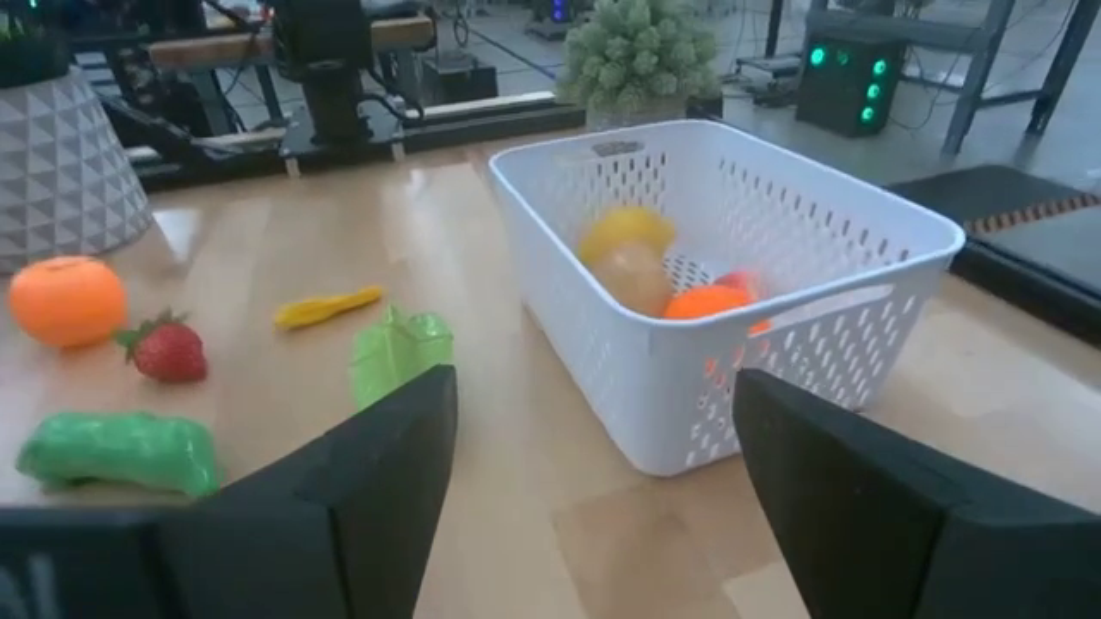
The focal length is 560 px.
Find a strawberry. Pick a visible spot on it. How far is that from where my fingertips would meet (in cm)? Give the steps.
Where the fingertips would meet: pixel (602, 402), depth ~ 10.9 cm
Strawberry: pixel (162, 344), depth ~ 29.1 cm
Ahead = object depth - fingertip depth = 29.1 - 10.9 = 18.2 cm
Right of the fingertips ~ -21.2 cm
Down from the fingertips ~ 0.1 cm
Distance = sqrt(ahead**2 + right**2 + down**2) = sqrt(18.2**2 + (-21.2)**2 + 0.1**2) = 27.9 cm
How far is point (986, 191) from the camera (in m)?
2.430
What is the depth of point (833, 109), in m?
3.227
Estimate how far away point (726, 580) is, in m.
0.196
